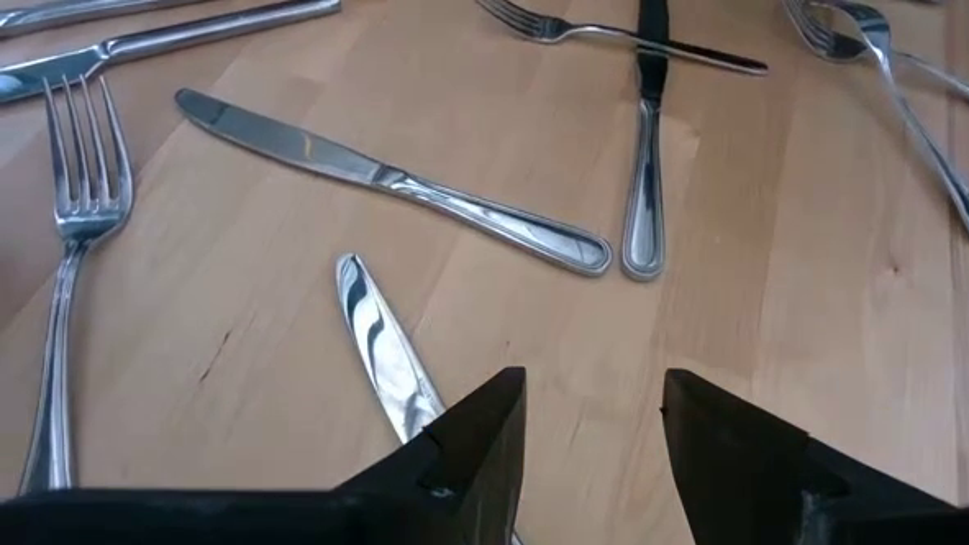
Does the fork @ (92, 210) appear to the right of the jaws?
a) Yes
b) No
b
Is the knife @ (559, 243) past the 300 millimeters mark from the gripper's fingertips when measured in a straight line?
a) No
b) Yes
a
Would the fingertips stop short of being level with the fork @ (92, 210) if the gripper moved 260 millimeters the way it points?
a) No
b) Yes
a
